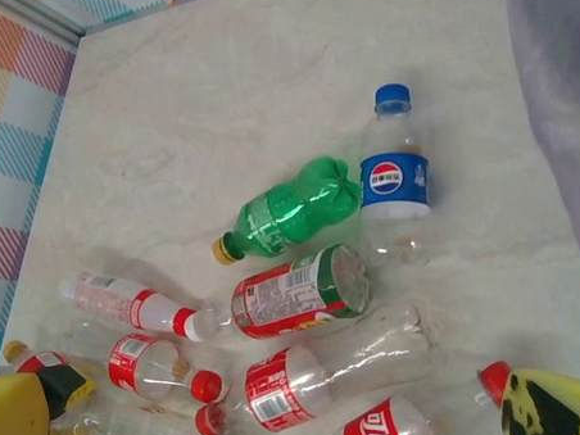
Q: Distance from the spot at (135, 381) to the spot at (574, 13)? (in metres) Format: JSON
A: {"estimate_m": 0.496}
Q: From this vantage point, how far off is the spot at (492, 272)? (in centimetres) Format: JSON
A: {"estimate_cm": 40.2}
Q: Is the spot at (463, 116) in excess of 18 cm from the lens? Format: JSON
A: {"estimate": true}
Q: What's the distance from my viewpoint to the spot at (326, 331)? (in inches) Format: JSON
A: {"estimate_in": 18.4}
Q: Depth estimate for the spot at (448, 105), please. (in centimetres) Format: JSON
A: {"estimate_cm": 45.6}
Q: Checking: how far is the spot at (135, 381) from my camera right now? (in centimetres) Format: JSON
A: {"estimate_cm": 51.3}
